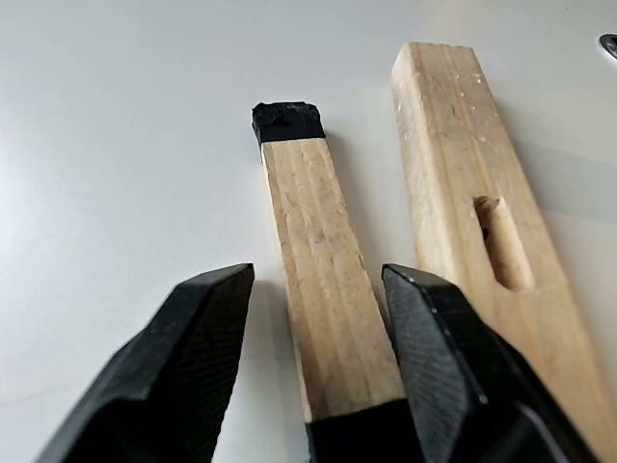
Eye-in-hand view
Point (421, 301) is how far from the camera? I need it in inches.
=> 2.7 in.
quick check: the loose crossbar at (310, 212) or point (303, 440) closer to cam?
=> Point (303, 440).
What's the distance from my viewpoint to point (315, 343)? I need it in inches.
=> 3.2 in.
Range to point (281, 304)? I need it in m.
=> 0.097 m.
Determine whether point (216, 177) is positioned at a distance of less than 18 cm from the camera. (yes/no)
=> Yes.
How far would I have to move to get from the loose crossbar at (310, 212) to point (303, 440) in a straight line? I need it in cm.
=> 6.8 cm.
